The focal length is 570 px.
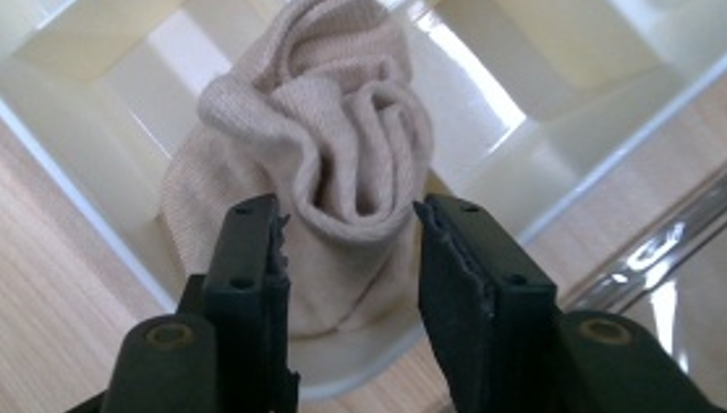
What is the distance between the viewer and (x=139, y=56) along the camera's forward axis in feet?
0.616

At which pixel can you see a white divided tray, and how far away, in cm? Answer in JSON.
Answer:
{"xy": [74, 134], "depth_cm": 13.9}

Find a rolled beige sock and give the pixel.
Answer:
(325, 134)

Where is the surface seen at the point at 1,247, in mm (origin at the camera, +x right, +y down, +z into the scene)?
(-126, 14, 186)

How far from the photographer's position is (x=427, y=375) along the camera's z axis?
20.0cm

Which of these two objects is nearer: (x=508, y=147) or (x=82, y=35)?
(x=82, y=35)

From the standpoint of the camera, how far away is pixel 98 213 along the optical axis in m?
0.115

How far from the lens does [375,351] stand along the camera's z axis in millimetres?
104

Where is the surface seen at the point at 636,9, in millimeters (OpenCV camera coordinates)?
(92, -67, 202)

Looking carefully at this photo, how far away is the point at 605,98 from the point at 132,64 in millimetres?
151

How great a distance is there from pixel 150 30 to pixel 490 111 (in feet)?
0.389

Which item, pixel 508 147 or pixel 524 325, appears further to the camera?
pixel 508 147

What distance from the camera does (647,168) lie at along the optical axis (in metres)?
0.206

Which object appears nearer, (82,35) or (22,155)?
(82,35)

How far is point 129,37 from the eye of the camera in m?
0.179

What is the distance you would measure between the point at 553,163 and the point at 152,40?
0.134 meters

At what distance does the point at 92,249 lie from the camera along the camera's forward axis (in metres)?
0.189

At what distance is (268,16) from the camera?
0.611ft

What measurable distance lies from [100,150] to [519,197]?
11.2 cm
